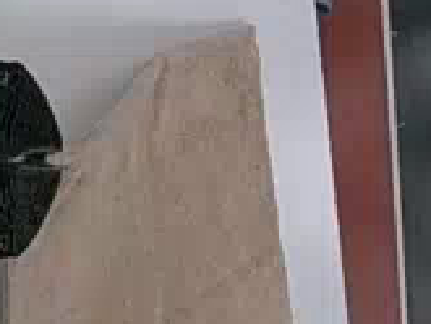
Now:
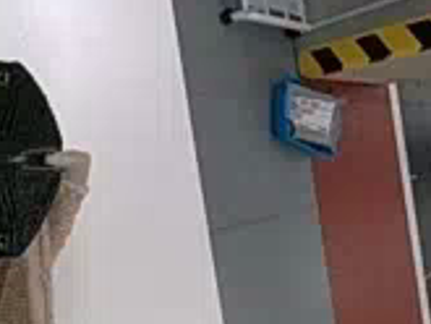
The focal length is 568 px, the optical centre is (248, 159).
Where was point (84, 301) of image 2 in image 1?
[271, 146]
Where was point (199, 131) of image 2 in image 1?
out of view
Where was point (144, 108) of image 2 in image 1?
[294, 9]
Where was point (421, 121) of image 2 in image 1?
out of view
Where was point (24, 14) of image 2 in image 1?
out of view
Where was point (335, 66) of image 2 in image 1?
out of view
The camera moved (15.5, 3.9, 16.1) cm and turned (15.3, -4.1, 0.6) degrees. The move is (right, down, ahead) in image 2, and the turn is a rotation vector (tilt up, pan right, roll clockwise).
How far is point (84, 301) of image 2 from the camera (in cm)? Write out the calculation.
In image 1: (271, 146)
Lens distortion: small
Without the rotation = (271, 146) rotated by (-15.3, 4.1, -0.6) degrees = (314, 300)
Disparity in x = 314 - 84 = 230 px
Pixels from centre = 314 - 248 = 66 px
Depth = (focal length * move right - pixels from centre * move ahead) / disparity = (568 * 15.5 - 66 * 16.1) / 230 = (8804 - 1062.6) / 230 = 7741.4 / 230 = 33.7 cm
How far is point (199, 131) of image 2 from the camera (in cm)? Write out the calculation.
In image 1: out of view, so can't triangulate
Estimated depth ≈ 165.9 cm
